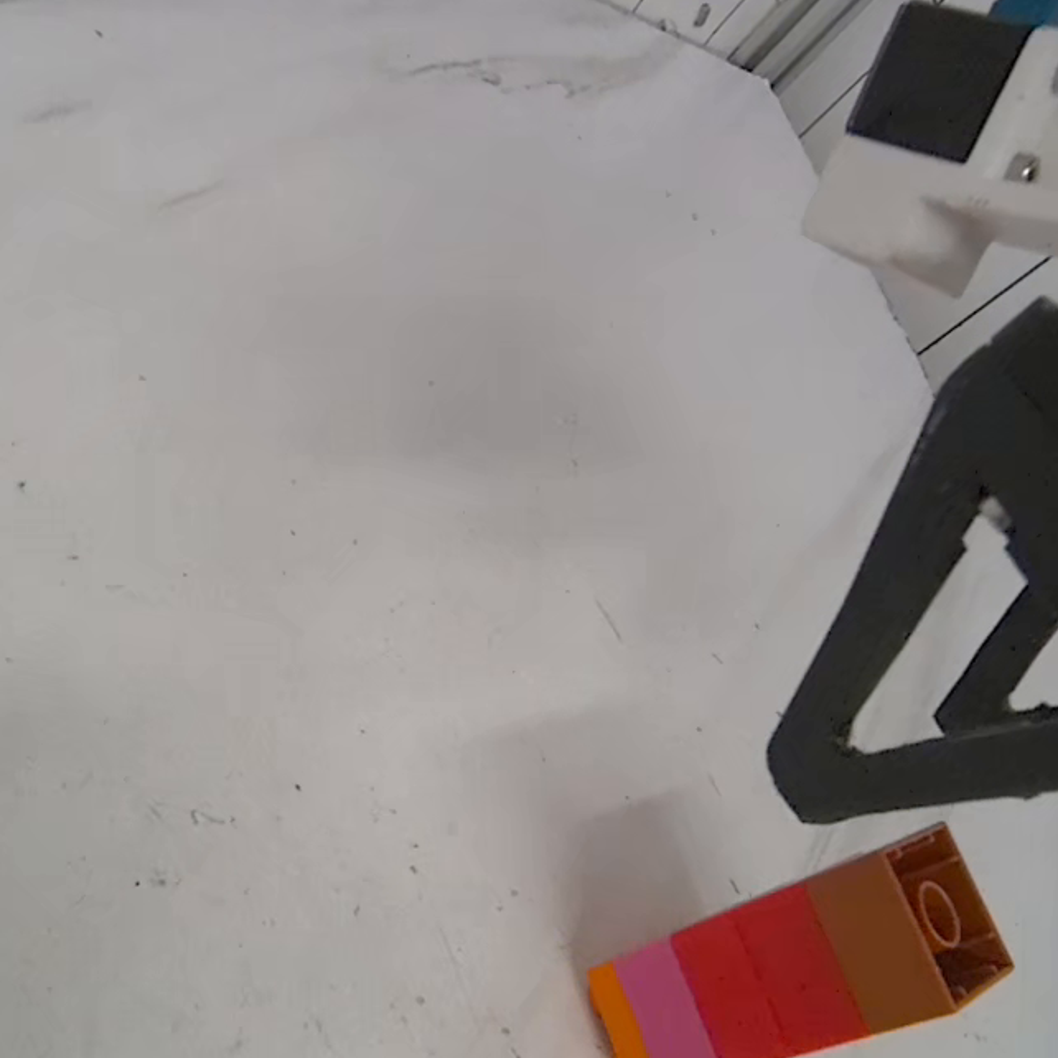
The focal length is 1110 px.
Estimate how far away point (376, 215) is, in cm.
37.5
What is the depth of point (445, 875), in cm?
27.1
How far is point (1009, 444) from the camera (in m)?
0.166
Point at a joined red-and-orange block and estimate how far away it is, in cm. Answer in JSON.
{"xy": [862, 950], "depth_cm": 22.6}
